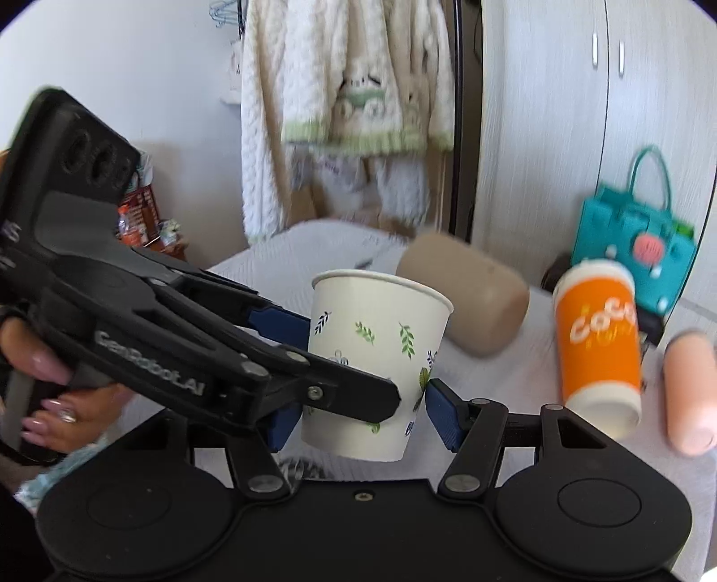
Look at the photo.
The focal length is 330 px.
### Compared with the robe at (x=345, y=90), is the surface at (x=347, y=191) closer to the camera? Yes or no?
no

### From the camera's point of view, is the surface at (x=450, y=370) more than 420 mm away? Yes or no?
no

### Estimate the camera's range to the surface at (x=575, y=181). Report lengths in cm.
The camera is 70.3 cm from the surface at (x=575, y=181).

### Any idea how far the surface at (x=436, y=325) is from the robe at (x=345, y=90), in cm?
~69.7 cm

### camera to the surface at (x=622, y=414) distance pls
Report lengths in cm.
Maybe 16.1 cm.

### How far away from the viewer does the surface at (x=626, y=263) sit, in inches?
Around 22.0 in.

